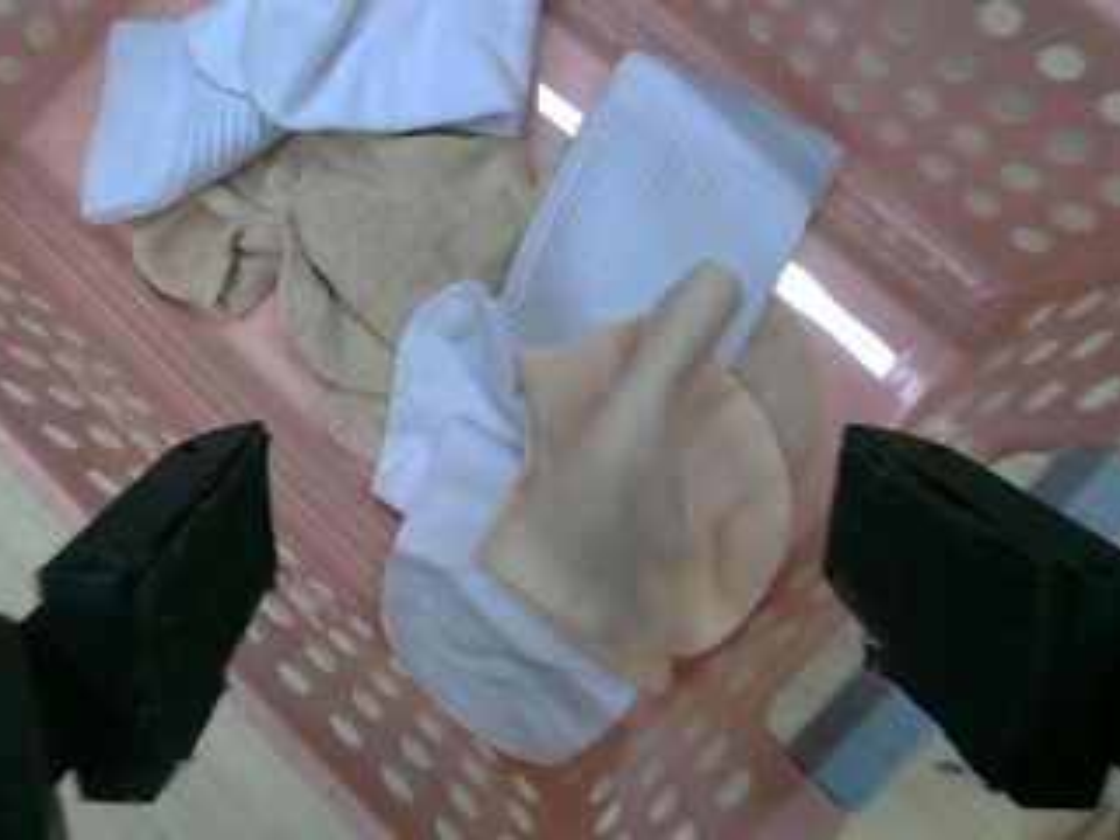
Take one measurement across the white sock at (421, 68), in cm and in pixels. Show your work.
Actual size ≈ 8.0 cm
Endpoints: (246, 68), (530, 68)
Size in pixels = 530 - 246 = 284 px
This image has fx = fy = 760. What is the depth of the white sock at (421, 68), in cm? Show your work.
Depth = focal length × actual size / size in pixels = 760 × 8.0 / 284 = 21.4 cm
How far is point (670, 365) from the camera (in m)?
0.155
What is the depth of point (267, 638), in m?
0.164
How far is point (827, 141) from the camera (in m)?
0.212
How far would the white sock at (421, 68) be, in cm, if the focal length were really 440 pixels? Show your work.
Depth = focal length × actual size / size in pixels = 440 × 8.0 / 284 = 12.4 cm
